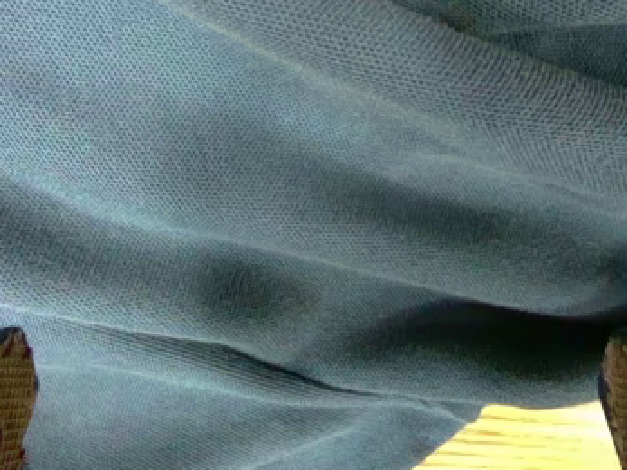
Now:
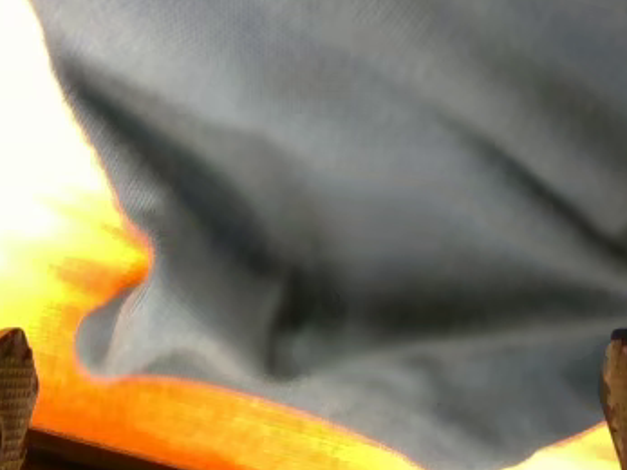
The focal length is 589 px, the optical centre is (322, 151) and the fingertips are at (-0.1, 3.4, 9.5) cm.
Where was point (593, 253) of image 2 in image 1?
[276, 381]
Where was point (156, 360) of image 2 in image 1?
out of view
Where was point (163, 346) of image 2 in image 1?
out of view
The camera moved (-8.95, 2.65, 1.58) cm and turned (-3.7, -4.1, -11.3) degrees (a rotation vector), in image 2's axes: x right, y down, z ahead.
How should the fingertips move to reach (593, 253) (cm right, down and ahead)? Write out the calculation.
In image 1: (276, 381)
Lens distortion: small
With the camera's turn undone = (276, 381) rotated by (3.7, 4.1, 11.3) degrees = (279, 328)
Disparity in x = 279 − 593 = -314 px
Pixels from centre = 279 − 322 = -43 px
Depth = (focal length × move right − pixels from centre × move ahead) ÷ disparity = (589 × (-8.95) − (-43) × 1.58) ÷ (-314) = (-5271.55 − (-67.94)) ÷ (-314) = -5203.61 ÷ (-314) = 16.6 cm
Right of the camera = (x − centre x) × depth ÷ focal length = (593 − 322) × 16.6 ÷ 589 = 7.6 cm
Down from the camera = (y − centre y) × depth ÷ focal length = (253 − 151) × 16.6 ÷ 589 = 2.9 cm
From the fingertips = (right, down, depth) − fingertips = (7.6, 2.9, 16.6) − (-0.1, 3.4, 9.5) = (7.7, -0.5, 7.1) cm
Between the fingers? no
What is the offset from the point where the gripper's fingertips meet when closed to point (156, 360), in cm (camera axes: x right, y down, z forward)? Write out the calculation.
In image 1: out of view, so can't triangulate
Estimated depth ≈ 17.7 cm
Right of the camera = (x − centre x) × depth ÷ focal length = (156 − 322) × 17.7 ÷ 589 = -5.0 cm
Down from the camera = (y − centre y) × depth ÷ focal length = (360 − 151) × 17.7 ÷ 589 = 6.3 cm
From the fingertips = (right, down, depth) − fingertips = (-5.0, 6.3, 17.7) − (-0.1, 3.4, 9.5) = (-4.9, 2.9, 8.2) cm
Between the fingers? no
